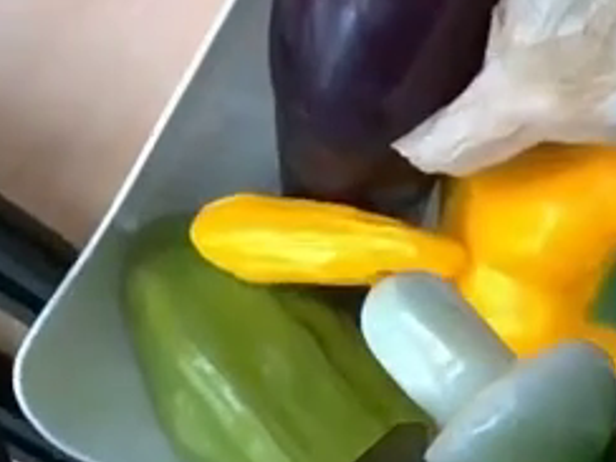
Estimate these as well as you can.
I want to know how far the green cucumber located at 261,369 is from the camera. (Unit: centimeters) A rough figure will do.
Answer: Approximately 18cm.
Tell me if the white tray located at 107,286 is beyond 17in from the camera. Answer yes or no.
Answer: No
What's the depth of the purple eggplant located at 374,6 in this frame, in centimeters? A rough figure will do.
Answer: 14cm from the camera.
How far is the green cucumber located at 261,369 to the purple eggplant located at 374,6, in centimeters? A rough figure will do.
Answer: About 8cm apart.
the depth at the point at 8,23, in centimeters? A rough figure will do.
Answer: Depth: 23cm.
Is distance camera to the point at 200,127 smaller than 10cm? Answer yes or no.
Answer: No
